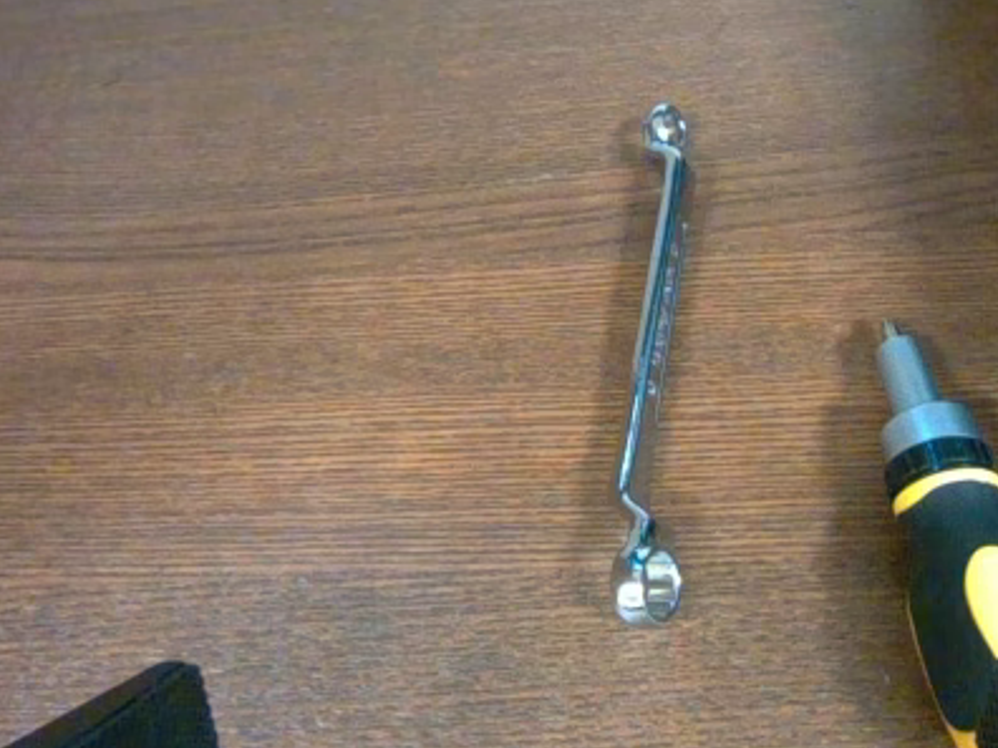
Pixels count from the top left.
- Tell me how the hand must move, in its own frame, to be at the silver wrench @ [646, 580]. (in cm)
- Right 1.1 cm, down 4.8 cm, forward 8.6 cm.
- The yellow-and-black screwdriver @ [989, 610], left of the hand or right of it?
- Right.
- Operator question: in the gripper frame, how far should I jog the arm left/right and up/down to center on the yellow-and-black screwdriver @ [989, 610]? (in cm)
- Right 7.6 cm, down 3.2 cm.
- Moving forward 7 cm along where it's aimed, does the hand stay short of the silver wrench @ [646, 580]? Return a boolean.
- True
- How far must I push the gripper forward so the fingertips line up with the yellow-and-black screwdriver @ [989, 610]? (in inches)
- 2.2 in.
